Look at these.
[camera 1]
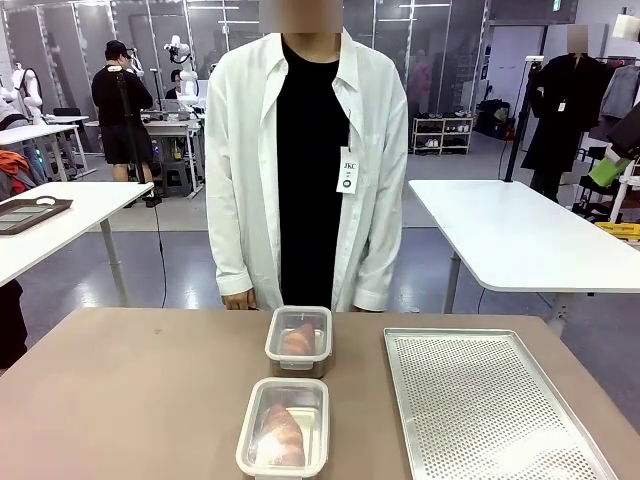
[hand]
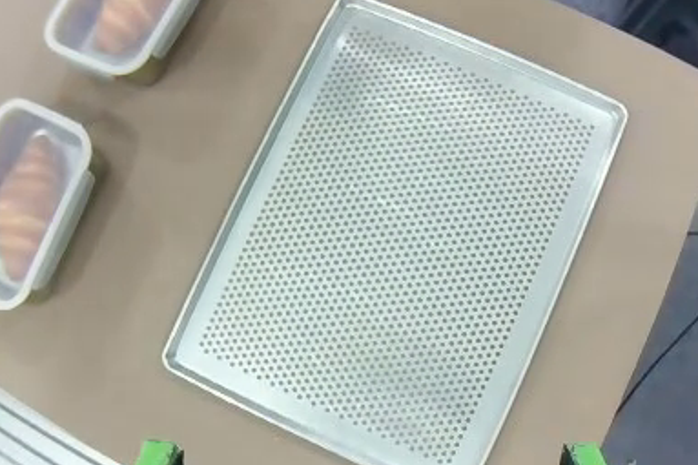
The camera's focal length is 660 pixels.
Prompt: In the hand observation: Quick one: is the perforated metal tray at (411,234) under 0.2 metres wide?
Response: nope

